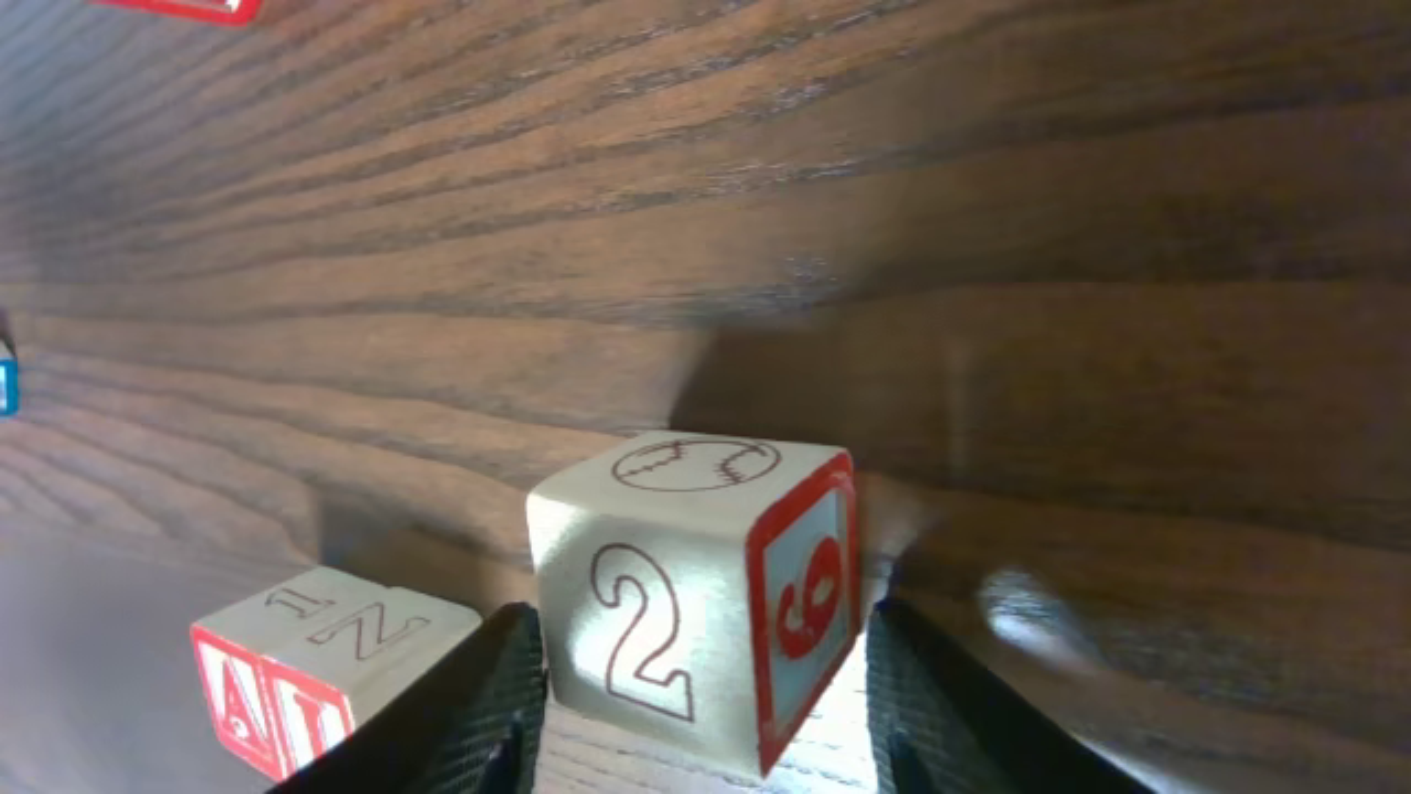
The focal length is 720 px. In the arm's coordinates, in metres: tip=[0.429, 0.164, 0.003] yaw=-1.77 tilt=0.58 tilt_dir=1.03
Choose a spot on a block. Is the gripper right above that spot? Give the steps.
Block: at (693, 530)
Spot straight below the gripper: (697, 656)
Offset right in the picture ~ 0.008 m
Offset up in the picture ~ 0.025 m
Picture right, in the arm's axes = (cos(yaw), sin(yaw)) = (cos(-1.77), sin(-1.77)) = (-0.198, -0.980)
Picture up, in the arm's axes = (-sin(yaw), cos(yaw)) = (0.980, -0.198)
Move = offset right * picture right + offset up * picture up = 0.008 * (-0.198, -0.980) + 0.025 * (0.980, -0.198) = (0.023, -0.013) m
Goal = tip + move = (0.429, 0.164) + (0.023, -0.013) = (0.452, 0.151) m
Length of the move = sqrt(0.023**2 + (-0.013)**2) = 0.026 m
Lined up (within 0.02 m)? 0.026 >= 0.02, so no
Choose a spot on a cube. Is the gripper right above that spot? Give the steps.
Cube: at (325, 642)
Spot straight below the gripper: (697, 656)
Offset right in the picture ~ -0.080 m
Offset up in the picture ~ -0.022 m
Picture right, in the arm's axes = (cos(yaw), sin(yaw)) = (cos(-1.77), sin(-1.77)) = (-0.198, -0.980)
Picture up, in the arm's axes = (-sin(yaw), cos(yaw)) = (0.980, -0.198)
Move = offset right * picture right + offset up * picture up = -0.080 * (-0.198, -0.980) + (-0.022) * (0.980, -0.198) = (-0.006, 0.083) m
Goal = tip + move = (0.429, 0.164) + (-0.006, 0.083) = (0.423, 0.247) m
Length of the move = sqrt((-0.006)**2 + 0.083**2) = 0.083 m
Lined up (within 0.02 m)? 0.083 >= 0.02, so no
